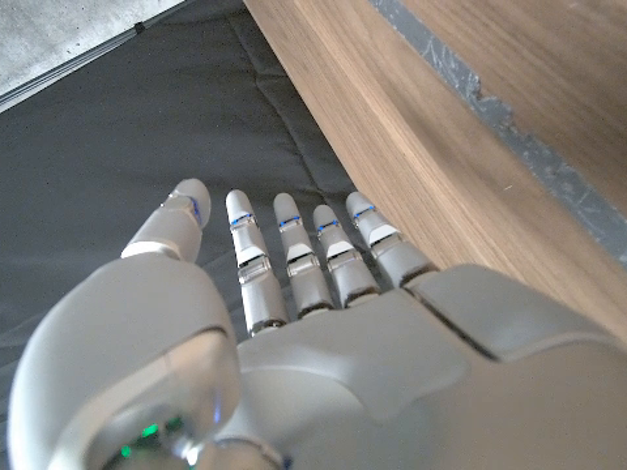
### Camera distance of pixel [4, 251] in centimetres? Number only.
55.1

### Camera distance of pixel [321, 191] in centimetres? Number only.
52.4

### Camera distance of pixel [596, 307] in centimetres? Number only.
19.4

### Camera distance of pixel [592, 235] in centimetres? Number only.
17.6

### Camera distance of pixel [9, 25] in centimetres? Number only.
63.1

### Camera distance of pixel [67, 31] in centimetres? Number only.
70.2

